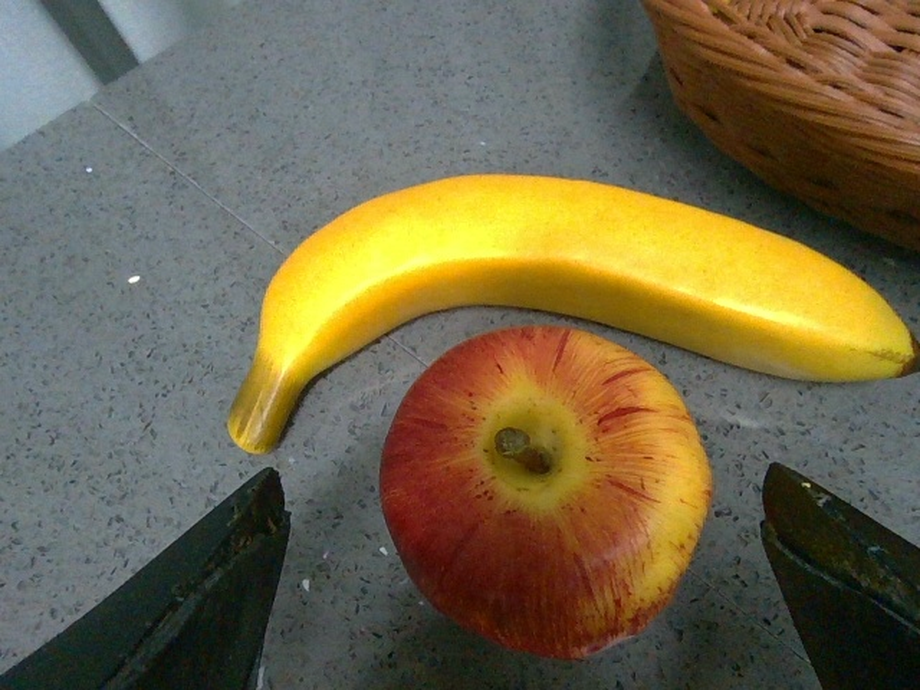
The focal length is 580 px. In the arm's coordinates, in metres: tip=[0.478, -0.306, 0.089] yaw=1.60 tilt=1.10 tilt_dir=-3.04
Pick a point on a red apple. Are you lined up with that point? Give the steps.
Red apple: at (548, 483)
Going straight down, the gripper lands at: (511, 483)
Gap right in the image ≈ 0.007 m
Gap up in the image ≈ 0.000 m
Image right, in the arm's axes = (cos(yaw), sin(yaw)) = (cos(1.60), sin(1.60)) = (-0.029, 1.000)
Image up, in the arm's axes = (-sin(yaw), cos(yaw)) = (-1.000, -0.029)
Move = gap right · image right + gap up · image up = 0.007 · (-0.029, 1.000) + 0.000 · (-1.000, -0.029) = (0.000, 0.007) m
Goal = tip + move = (0.478, -0.306) + (0.000, 0.007) = (0.478, -0.299) m
Length of the move = √(0.000² + 0.007²) = 0.007 m
Lined up (within 0.02 m)? 0.007 < 0.02, so yes
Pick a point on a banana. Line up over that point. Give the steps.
Banana: at (574, 266)
Going straight down, the gripper lands at: (511, 483)
Gap right in the image ≈ 0.020 m
Gap up in the image ≈ 0.073 m
Image right, in the arm's axes = (cos(yaw), sin(yaw)) = (cos(1.60), sin(1.60)) = (-0.029, 1.000)
Image up, in the arm's axes = (-sin(yaw), cos(yaw)) = (-1.000, -0.029)
Move = gap right · image right + gap up · image up = 0.020 · (-0.029, 1.000) + 0.073 · (-1.000, -0.029) = (-0.074, 0.018) m
Goal = tip + move = (0.478, -0.306) + (-0.074, 0.018) = (0.404, -0.288) m
Length of the move = √((-0.074)² + 0.018²) = 0.076 m
Lined up to begin with (within 0.02 m)? 0.076 ≥ 0.02, so no
